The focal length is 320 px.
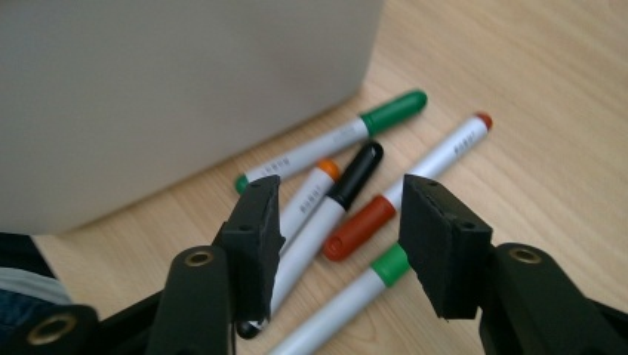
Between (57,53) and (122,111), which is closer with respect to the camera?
(57,53)

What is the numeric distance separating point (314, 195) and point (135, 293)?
0.120 metres

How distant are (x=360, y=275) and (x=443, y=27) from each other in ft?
0.625

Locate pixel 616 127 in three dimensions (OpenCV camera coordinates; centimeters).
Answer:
(19.8, -3.2, 20.9)

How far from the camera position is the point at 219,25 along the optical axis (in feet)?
0.353

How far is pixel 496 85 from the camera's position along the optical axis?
22.1 centimetres

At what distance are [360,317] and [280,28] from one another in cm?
15.3

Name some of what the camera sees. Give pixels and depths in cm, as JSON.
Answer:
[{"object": "red-capped marker", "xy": [359, 225], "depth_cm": 18.1}, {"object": "black-capped marker", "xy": [356, 173], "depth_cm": 19.1}, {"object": "bin wall", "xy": [169, 96], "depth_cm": 12.6}]

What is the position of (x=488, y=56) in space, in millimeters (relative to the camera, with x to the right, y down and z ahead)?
(125, -86, 229)

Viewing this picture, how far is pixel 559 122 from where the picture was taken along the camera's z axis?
21.1 cm

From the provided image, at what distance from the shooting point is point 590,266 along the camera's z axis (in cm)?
18.4

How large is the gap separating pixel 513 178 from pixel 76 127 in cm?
22.9

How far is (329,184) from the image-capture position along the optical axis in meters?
0.192

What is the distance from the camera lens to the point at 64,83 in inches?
3.86

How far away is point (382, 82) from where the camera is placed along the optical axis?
0.739 ft

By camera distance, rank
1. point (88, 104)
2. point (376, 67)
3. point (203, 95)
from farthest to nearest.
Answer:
point (376, 67) → point (203, 95) → point (88, 104)

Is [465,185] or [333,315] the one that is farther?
[465,185]

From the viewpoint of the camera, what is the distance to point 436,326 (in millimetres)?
178
